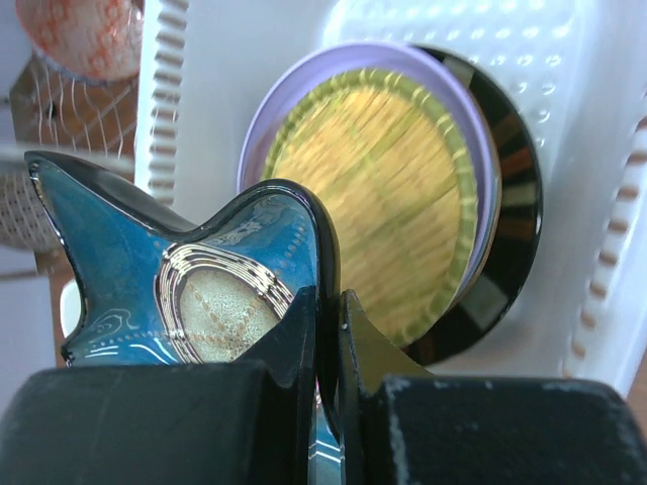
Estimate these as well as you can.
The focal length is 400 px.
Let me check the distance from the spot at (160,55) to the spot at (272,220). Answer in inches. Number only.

7.2

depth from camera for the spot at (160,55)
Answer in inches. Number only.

10.1

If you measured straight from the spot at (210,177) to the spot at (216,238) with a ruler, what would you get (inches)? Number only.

6.2

